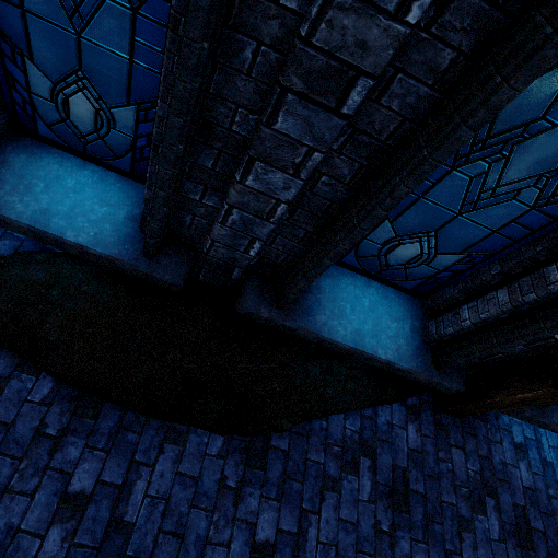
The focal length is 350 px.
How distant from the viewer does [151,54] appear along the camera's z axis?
2.12 m

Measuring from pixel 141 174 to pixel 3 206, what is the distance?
1.12 m

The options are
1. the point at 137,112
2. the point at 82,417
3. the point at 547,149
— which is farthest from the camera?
the point at 82,417

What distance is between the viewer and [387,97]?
5.80ft

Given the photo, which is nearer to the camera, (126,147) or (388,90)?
(388,90)

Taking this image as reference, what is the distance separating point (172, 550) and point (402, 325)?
2.76 metres

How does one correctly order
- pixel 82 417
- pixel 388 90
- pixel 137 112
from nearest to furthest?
pixel 388 90 → pixel 137 112 → pixel 82 417

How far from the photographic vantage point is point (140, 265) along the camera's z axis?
2.90 m

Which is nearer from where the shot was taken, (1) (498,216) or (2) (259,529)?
(1) (498,216)

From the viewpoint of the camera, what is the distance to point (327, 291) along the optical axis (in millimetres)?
3526

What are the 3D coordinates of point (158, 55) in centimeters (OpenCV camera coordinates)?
(-79, -146, 212)

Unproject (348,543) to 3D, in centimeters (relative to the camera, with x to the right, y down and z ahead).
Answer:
(58, 225, 324)

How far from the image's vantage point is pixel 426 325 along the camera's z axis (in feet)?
12.5

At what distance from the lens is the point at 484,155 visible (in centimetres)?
240

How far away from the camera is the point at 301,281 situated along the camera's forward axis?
2838 millimetres

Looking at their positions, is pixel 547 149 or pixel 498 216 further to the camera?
pixel 498 216

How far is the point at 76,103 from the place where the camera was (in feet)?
8.24

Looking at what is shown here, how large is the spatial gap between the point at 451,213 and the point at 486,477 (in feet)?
10.0

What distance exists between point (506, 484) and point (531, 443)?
0.74 m

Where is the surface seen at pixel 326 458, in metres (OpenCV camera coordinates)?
(0.43, 1.68, 3.48)

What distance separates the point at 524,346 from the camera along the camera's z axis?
3449 mm

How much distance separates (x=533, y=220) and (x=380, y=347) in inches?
64.4

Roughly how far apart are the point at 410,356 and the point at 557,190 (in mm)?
1861
